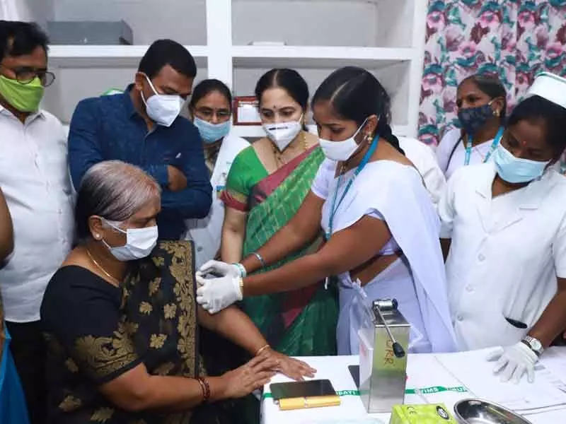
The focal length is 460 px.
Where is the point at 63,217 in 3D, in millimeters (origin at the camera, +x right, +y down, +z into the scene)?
(-807, 19, 1660)

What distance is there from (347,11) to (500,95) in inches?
47.4

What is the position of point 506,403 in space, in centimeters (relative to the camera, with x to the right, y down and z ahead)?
(49, 42, 103)

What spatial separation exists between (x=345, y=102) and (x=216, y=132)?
921mm

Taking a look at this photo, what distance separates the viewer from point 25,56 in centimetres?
150

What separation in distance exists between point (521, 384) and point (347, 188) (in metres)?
0.66

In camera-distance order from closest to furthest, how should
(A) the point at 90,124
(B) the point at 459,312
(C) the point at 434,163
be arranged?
(B) the point at 459,312 → (A) the point at 90,124 → (C) the point at 434,163

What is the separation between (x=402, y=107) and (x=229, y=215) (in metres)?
1.35

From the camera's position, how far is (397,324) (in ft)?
3.11

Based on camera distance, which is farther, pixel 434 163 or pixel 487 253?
pixel 434 163

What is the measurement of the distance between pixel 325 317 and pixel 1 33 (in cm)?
151

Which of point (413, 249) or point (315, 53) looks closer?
point (413, 249)

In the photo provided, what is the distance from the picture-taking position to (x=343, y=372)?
1133mm

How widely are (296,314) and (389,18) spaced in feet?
6.31

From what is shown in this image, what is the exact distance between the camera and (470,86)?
219 centimetres

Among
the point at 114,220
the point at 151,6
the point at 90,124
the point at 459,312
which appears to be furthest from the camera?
the point at 151,6

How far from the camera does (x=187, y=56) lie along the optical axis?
5.75 feet

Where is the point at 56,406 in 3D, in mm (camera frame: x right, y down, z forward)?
(-584, 502, 1163)

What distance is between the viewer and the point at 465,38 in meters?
2.50

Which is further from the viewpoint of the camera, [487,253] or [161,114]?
[161,114]

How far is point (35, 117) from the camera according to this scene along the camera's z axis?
5.46 ft

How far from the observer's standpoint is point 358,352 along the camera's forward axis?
1.34 m

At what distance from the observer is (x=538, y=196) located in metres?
1.30
